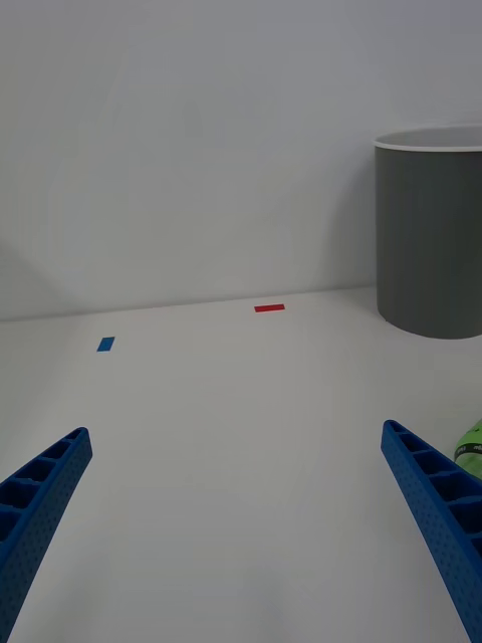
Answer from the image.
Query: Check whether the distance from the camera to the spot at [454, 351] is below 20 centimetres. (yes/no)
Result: No
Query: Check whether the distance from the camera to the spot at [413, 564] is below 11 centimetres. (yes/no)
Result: No
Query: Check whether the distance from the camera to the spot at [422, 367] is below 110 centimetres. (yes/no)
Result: Yes
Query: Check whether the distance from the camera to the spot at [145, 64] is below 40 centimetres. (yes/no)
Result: No
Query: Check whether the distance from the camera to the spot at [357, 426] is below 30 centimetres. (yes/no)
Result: No
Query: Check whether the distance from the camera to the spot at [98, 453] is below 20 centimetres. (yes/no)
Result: No
